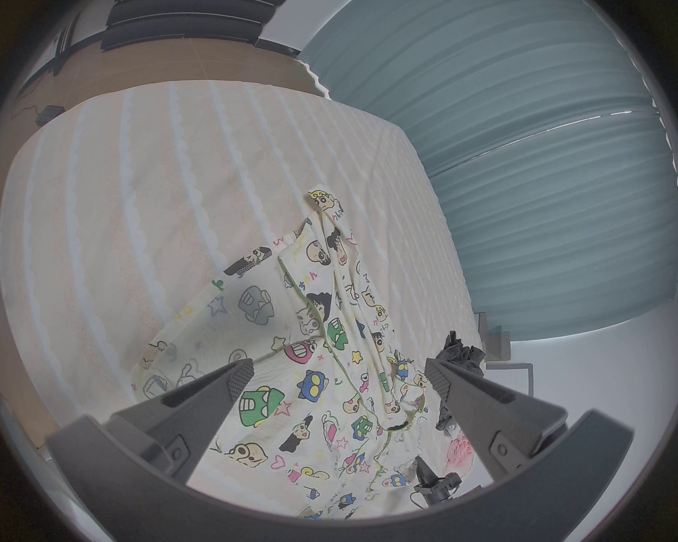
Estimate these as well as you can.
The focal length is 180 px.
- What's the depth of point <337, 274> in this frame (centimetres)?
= 27.7
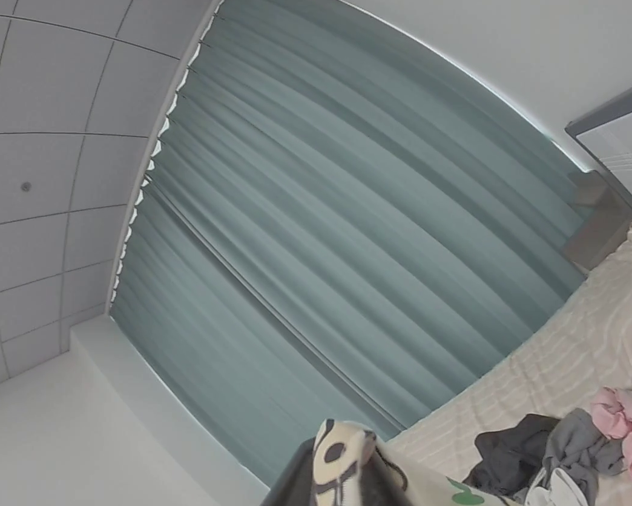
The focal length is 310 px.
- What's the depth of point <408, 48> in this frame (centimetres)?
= 134.7
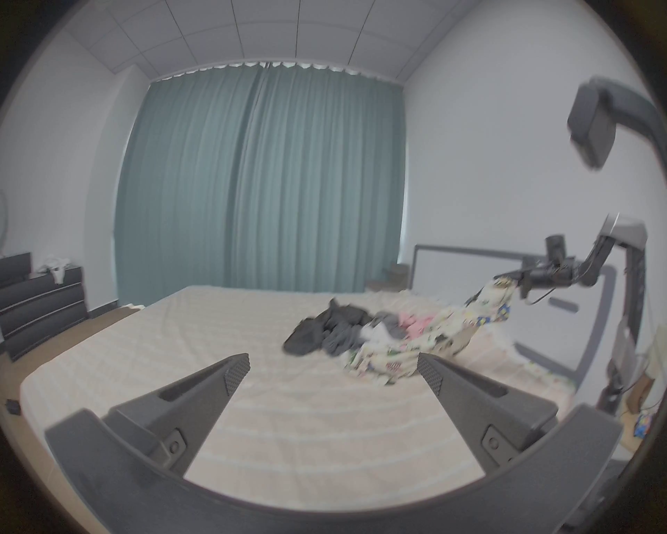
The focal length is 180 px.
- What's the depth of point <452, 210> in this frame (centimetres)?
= 115.5
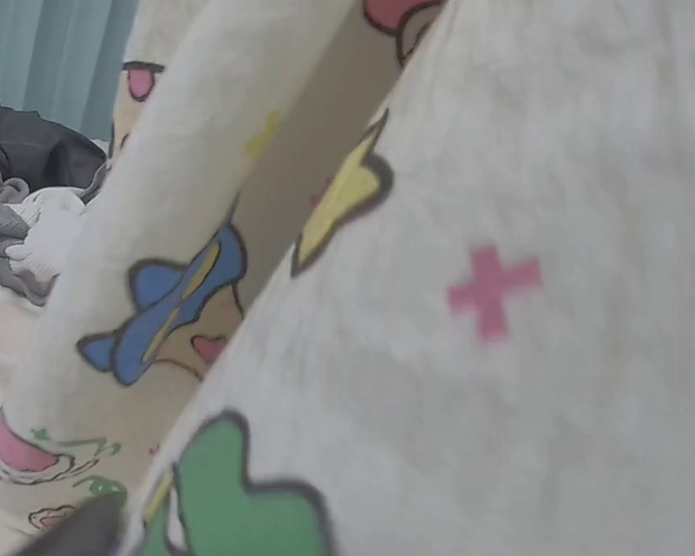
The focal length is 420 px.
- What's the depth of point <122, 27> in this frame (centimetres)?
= 109.5
